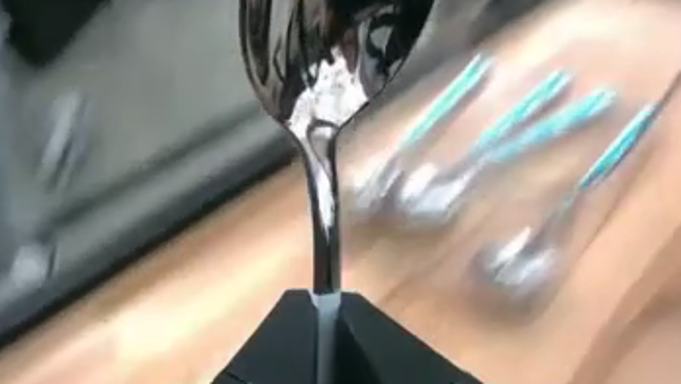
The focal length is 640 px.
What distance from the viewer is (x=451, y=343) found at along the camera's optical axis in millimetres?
347

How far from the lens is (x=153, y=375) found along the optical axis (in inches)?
13.28

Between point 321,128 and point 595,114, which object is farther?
point 595,114

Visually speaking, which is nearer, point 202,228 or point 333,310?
point 333,310

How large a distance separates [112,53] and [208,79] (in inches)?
17.87

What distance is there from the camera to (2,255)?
152.9 cm

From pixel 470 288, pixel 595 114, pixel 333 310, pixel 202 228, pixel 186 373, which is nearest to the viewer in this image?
pixel 333 310

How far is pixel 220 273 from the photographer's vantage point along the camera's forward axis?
38.9 cm

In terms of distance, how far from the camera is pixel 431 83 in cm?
51.2

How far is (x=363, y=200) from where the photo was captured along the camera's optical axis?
417mm

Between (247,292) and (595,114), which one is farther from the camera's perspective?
(595,114)

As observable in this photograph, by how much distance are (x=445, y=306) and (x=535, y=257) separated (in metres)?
0.07

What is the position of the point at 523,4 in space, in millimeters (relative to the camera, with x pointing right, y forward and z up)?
(158, 581, 163)

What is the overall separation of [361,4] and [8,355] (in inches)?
13.45

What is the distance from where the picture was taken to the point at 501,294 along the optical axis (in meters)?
0.37

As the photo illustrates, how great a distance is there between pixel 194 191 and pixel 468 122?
0.20 metres

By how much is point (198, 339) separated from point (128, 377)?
0.04m

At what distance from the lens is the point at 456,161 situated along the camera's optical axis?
446mm

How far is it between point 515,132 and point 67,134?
1.81 meters

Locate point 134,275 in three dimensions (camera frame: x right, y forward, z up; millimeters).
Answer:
(-132, 390, -53)

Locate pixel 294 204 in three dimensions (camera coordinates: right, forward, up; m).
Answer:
(-0.032, 0.430, -0.009)

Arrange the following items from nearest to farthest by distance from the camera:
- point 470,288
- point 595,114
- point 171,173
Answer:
point 470,288
point 595,114
point 171,173

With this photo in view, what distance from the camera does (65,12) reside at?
2326 mm
